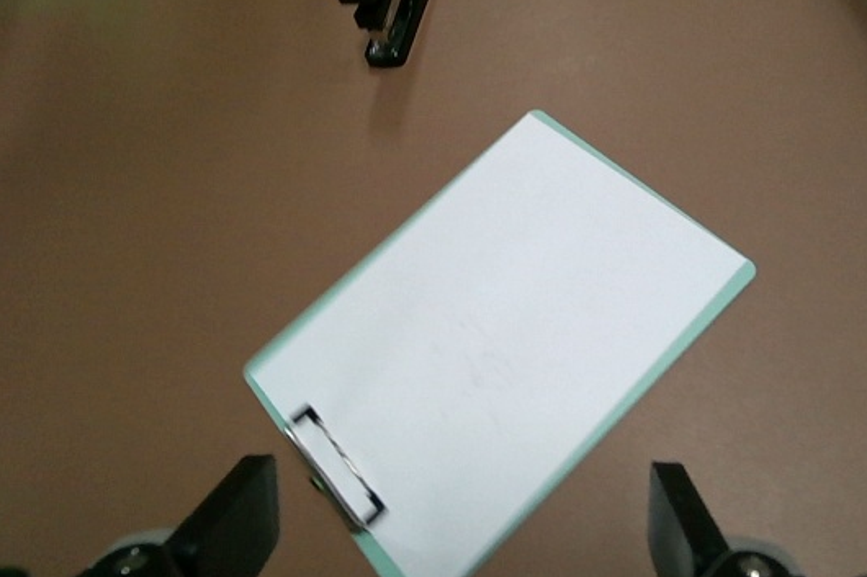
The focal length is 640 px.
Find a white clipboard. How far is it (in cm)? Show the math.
Pixel: (453, 376)
Opposite edges: (334, 495), (636, 180)
Apparent span = √((636 - 334)² + (495 - 180)²) = 436 px
True span ≈ 30.2 cm
Distance from the camera = focal length × true span / apparent span = 640 × 30.2 / 436 = 44.3 cm
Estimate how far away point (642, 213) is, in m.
0.458
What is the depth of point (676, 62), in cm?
51.6
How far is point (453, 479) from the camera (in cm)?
39.9
